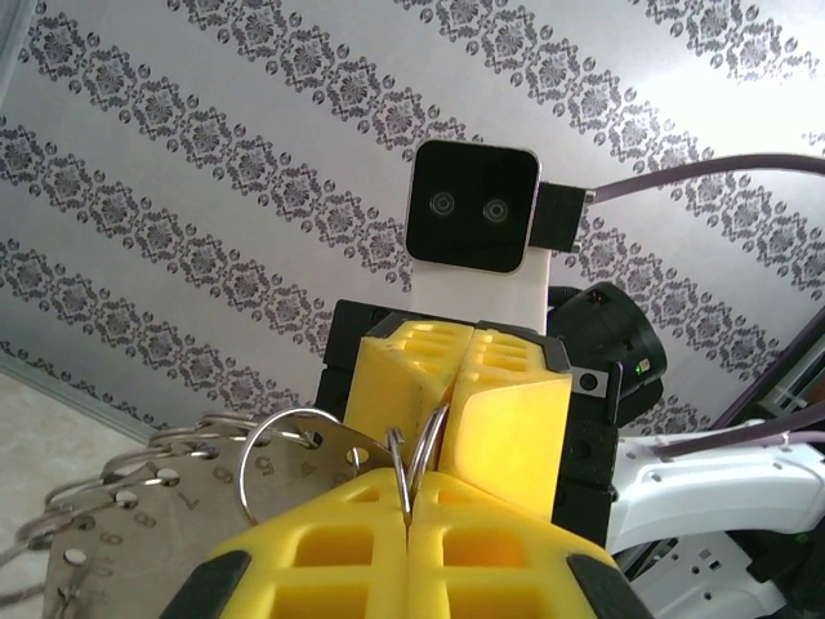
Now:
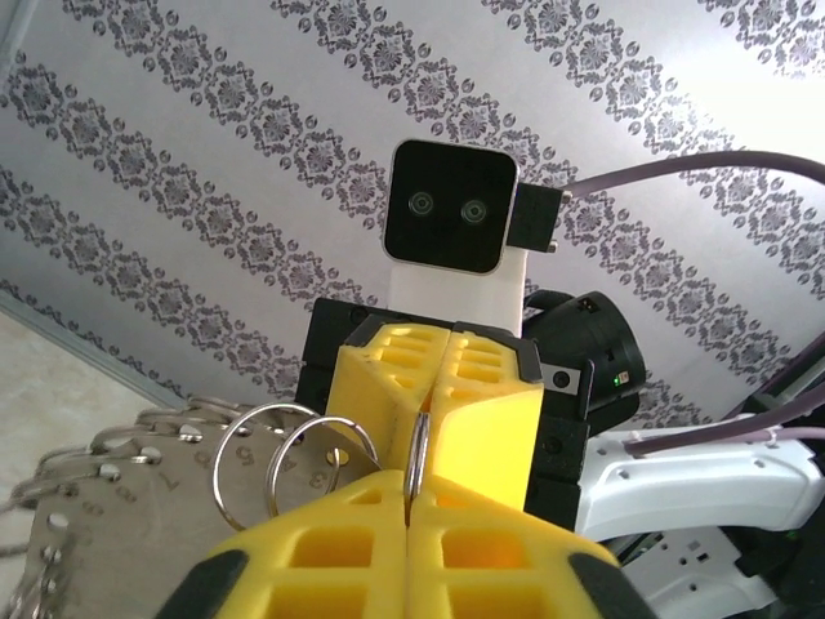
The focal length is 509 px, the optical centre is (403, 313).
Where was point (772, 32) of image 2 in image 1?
[721, 38]
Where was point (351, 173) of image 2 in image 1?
[328, 204]
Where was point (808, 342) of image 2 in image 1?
[796, 333]
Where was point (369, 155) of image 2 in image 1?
[344, 186]
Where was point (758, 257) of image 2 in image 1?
[735, 253]
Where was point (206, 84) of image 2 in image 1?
[181, 131]
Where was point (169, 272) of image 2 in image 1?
[157, 316]
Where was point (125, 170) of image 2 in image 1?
[108, 220]
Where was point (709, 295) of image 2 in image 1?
[692, 295]
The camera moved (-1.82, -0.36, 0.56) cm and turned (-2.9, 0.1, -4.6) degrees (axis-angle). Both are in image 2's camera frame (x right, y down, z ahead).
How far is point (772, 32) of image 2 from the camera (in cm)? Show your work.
Match in image 1: (721, 38)
Lens distortion: small
Corrected for the turn = (721, 38) rotated by (2.9, -0.1, 4.6) degrees = (751, 32)
Shift in x = 751 - 772 = -21 px
Pixels from centre = 751 - 403 = 348 px
Depth = (focal length · move right - pixels from centre · move ahead) / shift = (509 · (-1.82) - 348 · 0.56) / (-21) = (-926.38 - 194.88) / (-21) = -1121.26 / (-21) = 53.4 cm
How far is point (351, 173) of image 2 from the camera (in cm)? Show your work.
Match in image 1: (328, 204)
Lens distortion: small
Corrected for the turn = (328, 204) rotated by (2.9, -0.1, 4.6) degrees = (336, 171)
Shift in x = 336 - 351 = -15 px
Pixels from centre = 336 - 403 = -67 px
Depth = (focal length · move right - pixels from centre · move ahead) / shift = (509 · (-1.82) - (-67) · 0.56) / (-15) = (-926.38 - (-37.52)) / (-15) = -888.86 / (-15) = 59.3 cm
